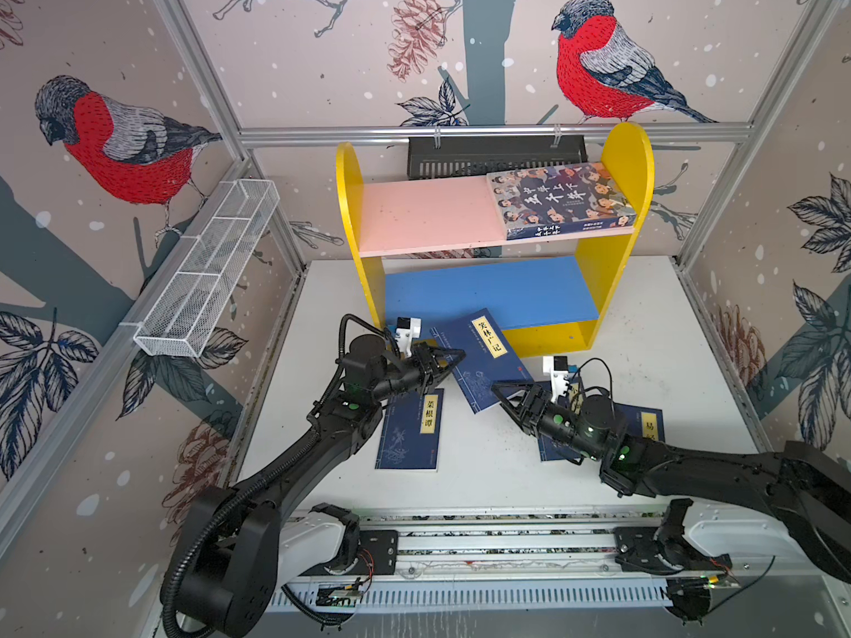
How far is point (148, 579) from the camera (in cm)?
69.3
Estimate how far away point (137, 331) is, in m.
0.637
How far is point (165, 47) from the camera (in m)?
0.758
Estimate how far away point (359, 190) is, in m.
0.797
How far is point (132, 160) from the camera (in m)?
0.685
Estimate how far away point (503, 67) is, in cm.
86.5
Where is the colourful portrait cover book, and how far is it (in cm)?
(568, 199), 73.4 cm
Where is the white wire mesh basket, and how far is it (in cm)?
(184, 316), 71.5 cm
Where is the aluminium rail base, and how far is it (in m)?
(491, 558), 0.747 m
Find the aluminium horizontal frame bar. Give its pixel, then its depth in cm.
(252, 135), 91.9 cm
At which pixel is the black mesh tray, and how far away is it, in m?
(454, 157), 0.962 m
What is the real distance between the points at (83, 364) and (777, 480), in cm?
93.3
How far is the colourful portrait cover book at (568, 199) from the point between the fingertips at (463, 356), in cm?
35.2
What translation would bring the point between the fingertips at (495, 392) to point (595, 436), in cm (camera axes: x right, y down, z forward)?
14.1, 3.2, -14.3
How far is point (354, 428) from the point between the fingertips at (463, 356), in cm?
25.1
